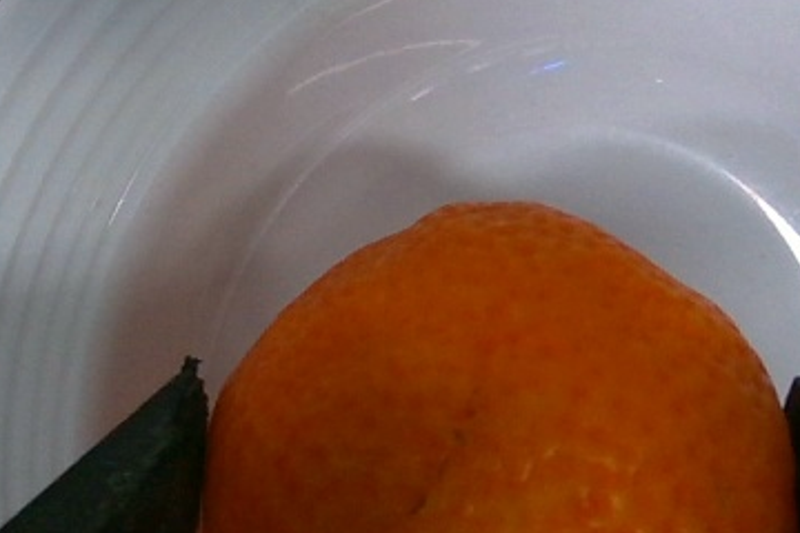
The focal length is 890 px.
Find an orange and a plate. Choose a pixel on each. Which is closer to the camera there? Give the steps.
Orange: at (503, 489), depth: about 7.8 cm
Plate: at (578, 34), depth: about 14.1 cm
Comparison: 7.8 < 14.1
Closer: orange
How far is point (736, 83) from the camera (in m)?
0.145
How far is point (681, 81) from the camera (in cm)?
14.5
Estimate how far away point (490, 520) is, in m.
0.077
